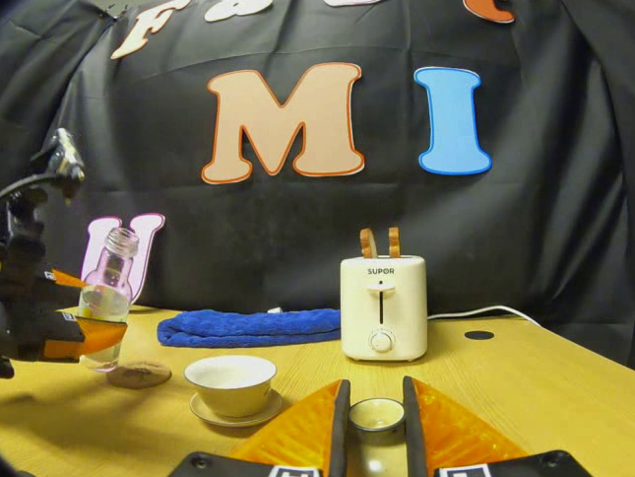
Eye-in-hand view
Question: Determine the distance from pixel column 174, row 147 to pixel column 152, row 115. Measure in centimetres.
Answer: Just about 17.4cm.

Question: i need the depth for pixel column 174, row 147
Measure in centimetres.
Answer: Looks like 77.8cm.

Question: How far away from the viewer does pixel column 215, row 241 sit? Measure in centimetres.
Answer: Looks like 77.1cm.

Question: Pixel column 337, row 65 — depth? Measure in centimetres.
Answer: About 70.1cm from the camera.

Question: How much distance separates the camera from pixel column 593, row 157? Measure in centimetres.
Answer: 49.6cm from the camera.

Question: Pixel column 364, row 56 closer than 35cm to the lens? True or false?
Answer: false

